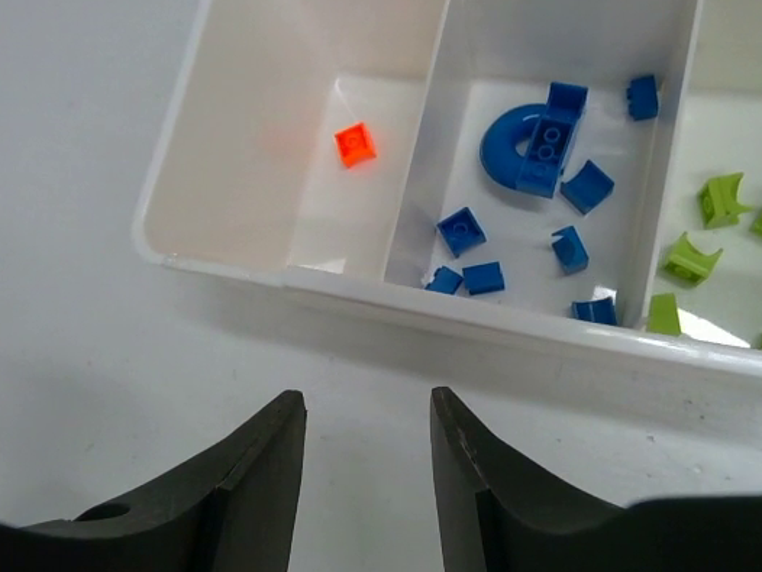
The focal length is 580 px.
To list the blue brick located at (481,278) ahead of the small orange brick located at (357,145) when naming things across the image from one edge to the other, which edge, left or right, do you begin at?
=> Right.
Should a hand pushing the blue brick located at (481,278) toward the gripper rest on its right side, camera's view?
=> Yes.
